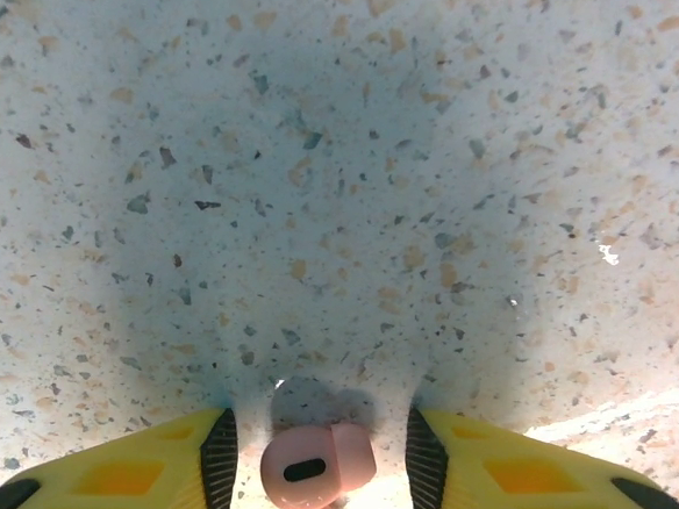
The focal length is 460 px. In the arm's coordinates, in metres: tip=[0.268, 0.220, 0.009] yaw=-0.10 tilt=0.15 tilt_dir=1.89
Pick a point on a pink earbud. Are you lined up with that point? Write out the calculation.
Pink earbud: at (311, 463)
Spot straight below the gripper: (321, 432)
Gap right in the image ≈ -0.001 m
Gap up in the image ≈ 0.002 m
Image right, in the arm's axes = (cos(yaw), sin(yaw)) = (cos(-0.10), sin(-0.10)) = (0.995, -0.100)
Image up, in the arm's axes = (-sin(yaw), cos(yaw)) = (0.100, 0.995)
Move = gap right × image right + gap up × image up = -0.001 × (0.995, -0.100) + 0.002 × (0.100, 0.995) = (-0.001, 0.002) m
New position = tip + move = (0.268, 0.220) + (-0.001, 0.002) = (0.267, 0.222) m
Length of the move = √((-0.001)² + 0.002²) = 0.002 m
Lined up (within 0.02 m)? 0.002 < 0.02, so yes
